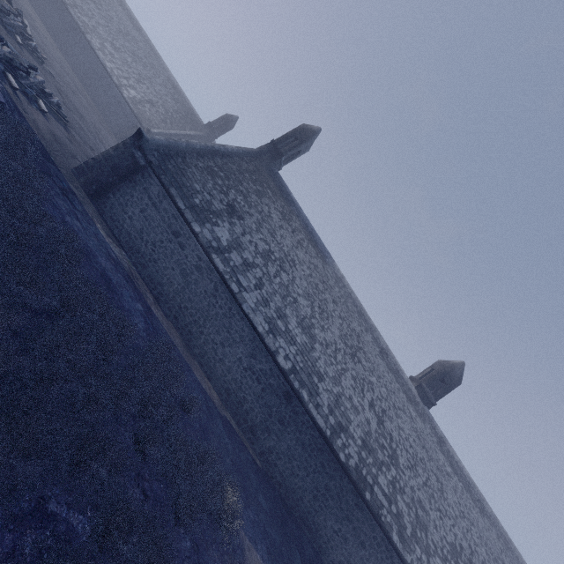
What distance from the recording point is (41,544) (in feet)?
10.5

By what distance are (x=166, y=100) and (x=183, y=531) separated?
3836 centimetres

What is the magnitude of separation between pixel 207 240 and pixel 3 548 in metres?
10.2

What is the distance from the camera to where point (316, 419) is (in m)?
11.9

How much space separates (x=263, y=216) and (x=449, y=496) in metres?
19.6

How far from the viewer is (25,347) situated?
15.5ft

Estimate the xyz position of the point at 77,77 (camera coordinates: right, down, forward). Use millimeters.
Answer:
(-19992, -19906, 27516)

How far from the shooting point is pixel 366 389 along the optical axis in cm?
1533

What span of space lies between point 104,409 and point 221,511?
4.05m

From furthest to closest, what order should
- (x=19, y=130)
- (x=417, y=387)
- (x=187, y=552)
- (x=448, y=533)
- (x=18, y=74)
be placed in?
1. (x=417, y=387)
2. (x=448, y=533)
3. (x=18, y=74)
4. (x=19, y=130)
5. (x=187, y=552)

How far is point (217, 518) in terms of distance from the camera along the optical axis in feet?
21.7

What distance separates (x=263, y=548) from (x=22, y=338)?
8.31 m

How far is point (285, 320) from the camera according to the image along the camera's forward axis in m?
13.2

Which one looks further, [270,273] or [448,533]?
[448,533]

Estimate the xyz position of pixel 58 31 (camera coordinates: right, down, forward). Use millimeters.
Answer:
(-21983, -24671, 27750)

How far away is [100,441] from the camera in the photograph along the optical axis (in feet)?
14.6

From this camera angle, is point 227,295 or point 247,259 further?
point 247,259

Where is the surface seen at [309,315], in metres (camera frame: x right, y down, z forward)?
(1.44, 1.76, 14.61)

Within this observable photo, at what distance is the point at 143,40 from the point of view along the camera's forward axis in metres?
34.2

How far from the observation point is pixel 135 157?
11602 mm

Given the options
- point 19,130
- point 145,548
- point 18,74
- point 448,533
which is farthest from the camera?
point 448,533

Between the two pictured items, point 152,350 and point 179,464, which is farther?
point 152,350

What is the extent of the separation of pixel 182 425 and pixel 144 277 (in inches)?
266
